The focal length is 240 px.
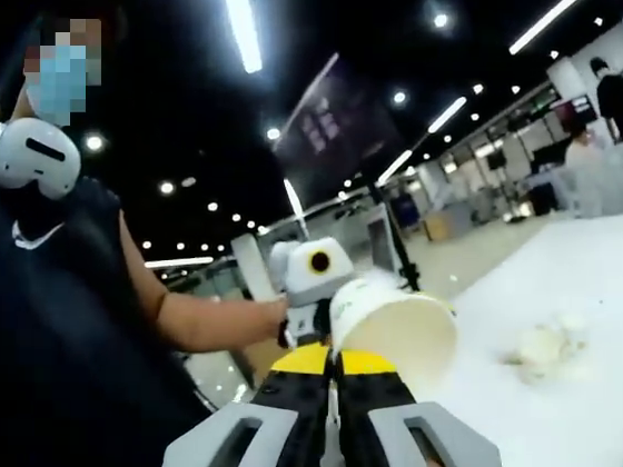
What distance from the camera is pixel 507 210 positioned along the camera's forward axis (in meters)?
3.890

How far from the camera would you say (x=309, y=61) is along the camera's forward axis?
1925mm

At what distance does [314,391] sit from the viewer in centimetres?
7.3

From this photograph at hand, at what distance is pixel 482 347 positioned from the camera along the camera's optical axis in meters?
0.373

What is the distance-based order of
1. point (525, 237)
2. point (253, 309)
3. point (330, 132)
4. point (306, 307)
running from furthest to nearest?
point (525, 237)
point (330, 132)
point (253, 309)
point (306, 307)

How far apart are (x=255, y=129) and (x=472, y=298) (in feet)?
9.721

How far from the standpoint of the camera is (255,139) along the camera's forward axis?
9.863 ft

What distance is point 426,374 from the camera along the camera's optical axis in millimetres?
110

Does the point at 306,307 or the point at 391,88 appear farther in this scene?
the point at 391,88

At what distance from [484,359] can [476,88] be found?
14.271 ft

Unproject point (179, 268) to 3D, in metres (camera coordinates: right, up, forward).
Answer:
(-3.742, -0.942, 5.866)

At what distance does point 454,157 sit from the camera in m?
4.785

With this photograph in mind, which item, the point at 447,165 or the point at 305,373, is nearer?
the point at 305,373

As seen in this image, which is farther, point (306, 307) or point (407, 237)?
point (407, 237)

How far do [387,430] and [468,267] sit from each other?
12.061 ft

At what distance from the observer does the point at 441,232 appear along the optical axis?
16.024 feet

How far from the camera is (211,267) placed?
637.8 centimetres

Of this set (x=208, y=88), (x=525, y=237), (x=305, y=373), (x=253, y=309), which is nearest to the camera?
(x=305, y=373)

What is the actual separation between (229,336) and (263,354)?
1.917m

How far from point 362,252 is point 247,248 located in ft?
10.677

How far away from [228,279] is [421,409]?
7051 millimetres

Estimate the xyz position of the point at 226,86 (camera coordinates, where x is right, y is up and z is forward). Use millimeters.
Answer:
(-852, 1432, 1860)

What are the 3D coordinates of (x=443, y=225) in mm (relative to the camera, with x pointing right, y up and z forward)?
(3008, 217, 4805)
